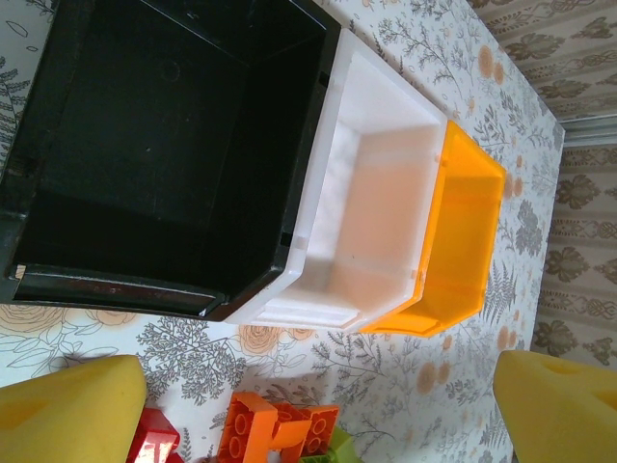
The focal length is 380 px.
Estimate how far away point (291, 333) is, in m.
0.306
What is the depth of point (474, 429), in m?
0.550
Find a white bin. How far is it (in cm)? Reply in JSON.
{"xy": [376, 212], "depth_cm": 30.9}
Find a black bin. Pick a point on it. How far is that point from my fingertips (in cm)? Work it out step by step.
Where the fingertips would meet: at (319, 369), depth ≈ 9.4 cm
Black bin: at (174, 145), depth ≈ 22.7 cm
Forward = object depth - fingertip depth = 22.7 - 9.4 = 13.3 cm
Right of the fingertips ≈ -8.5 cm
Down from the fingertips ≈ -8.7 cm
Straight-line distance = √(forward² + right² + down²) = √(13.3² + (-8.5)² + (-8.7)²) = 18.0 cm
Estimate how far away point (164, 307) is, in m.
0.200
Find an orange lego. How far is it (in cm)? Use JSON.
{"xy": [260, 429], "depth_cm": 25.3}
